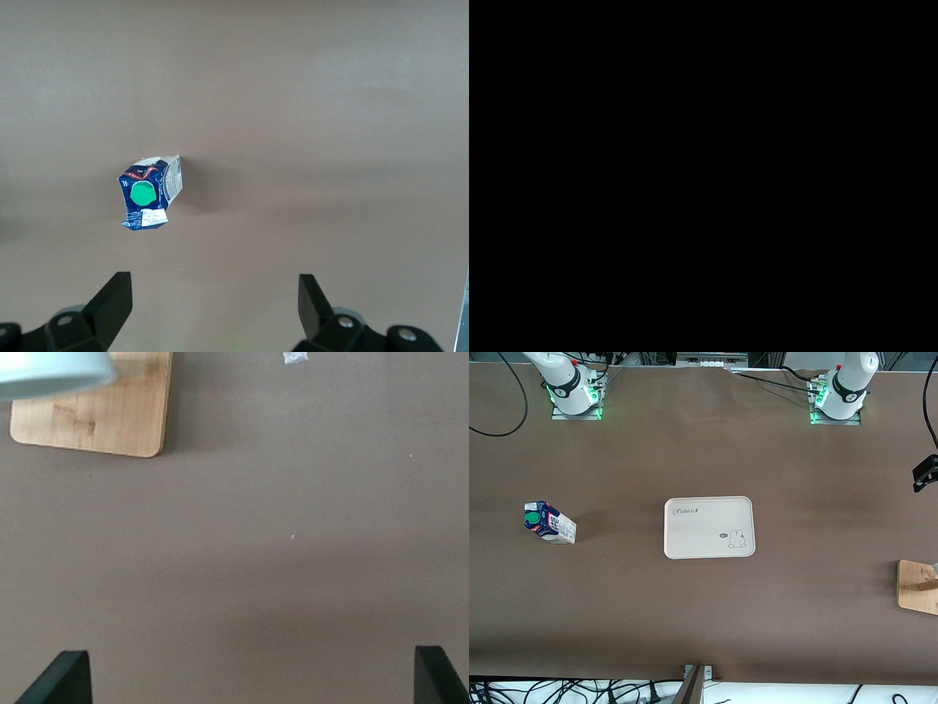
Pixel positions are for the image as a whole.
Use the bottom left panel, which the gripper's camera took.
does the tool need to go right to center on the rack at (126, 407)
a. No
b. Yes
a
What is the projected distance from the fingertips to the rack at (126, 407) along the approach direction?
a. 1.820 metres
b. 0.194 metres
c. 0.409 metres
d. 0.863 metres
c
